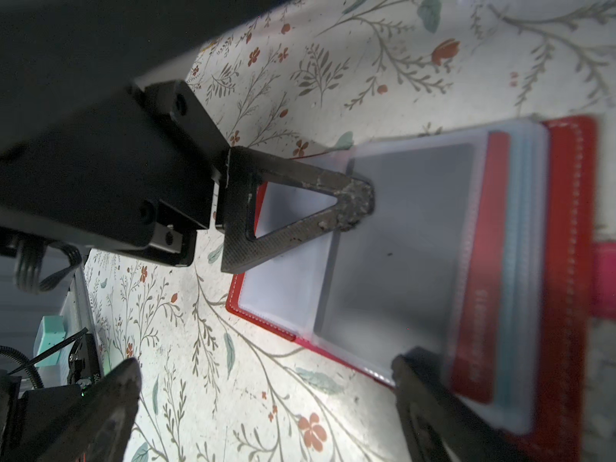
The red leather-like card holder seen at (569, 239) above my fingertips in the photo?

yes

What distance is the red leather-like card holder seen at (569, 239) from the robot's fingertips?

about 4.2 inches

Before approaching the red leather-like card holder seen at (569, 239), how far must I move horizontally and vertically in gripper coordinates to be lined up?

3.7 inches right, 1.9 inches up

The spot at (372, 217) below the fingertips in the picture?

no

